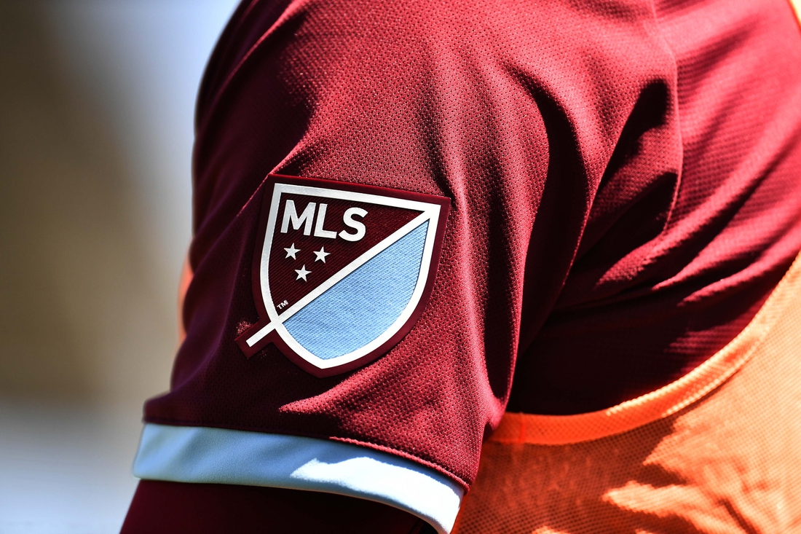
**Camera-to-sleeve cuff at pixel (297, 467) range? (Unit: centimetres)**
About 31.1 centimeters

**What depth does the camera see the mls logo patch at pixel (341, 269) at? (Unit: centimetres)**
About 32.2 centimeters

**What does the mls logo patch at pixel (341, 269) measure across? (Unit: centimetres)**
About 7.5 centimeters

